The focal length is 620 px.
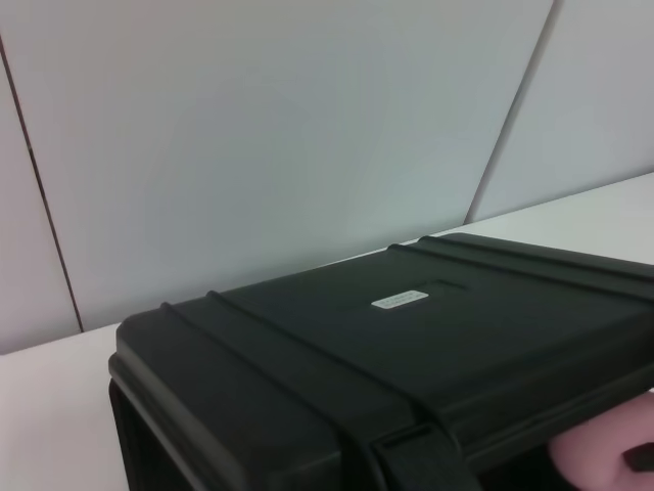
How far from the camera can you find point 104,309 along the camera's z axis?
51.9 centimetres

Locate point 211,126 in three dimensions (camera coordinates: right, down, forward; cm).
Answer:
(-8.0, -8.9, 43.8)

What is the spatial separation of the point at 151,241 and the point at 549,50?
36.8cm

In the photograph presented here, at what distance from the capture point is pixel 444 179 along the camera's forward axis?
0.601 metres

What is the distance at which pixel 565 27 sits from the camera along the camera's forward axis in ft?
1.740

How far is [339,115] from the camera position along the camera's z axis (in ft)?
1.584

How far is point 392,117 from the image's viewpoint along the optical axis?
1.674ft

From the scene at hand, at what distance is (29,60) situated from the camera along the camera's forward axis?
35.4 centimetres

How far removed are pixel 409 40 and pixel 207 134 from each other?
16.5 cm

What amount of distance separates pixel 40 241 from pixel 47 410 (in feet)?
0.414

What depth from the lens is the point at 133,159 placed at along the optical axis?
0.429 m

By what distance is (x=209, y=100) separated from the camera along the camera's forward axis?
42.3 centimetres

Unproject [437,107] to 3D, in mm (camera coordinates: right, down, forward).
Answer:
(94, -122, 526)

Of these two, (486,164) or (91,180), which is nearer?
(91,180)

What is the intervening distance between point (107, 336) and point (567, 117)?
0.472 m

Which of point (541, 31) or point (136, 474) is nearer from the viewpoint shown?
point (136, 474)

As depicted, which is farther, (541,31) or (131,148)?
(541,31)

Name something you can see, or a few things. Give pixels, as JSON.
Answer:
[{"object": "peach", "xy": [603, 454]}]
